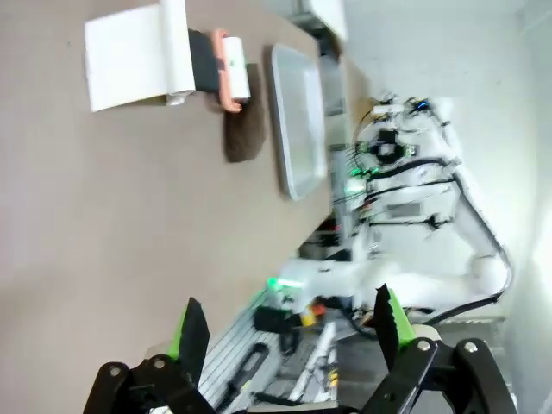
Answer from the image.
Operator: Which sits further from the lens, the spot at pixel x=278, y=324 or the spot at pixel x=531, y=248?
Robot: spot at pixel x=531, y=248
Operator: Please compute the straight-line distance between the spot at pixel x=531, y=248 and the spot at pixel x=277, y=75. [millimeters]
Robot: 3883
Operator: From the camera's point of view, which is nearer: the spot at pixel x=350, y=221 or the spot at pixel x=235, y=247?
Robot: spot at pixel x=235, y=247
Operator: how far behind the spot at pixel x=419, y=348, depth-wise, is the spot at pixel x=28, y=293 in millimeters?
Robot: 113
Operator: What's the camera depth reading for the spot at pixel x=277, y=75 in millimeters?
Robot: 623
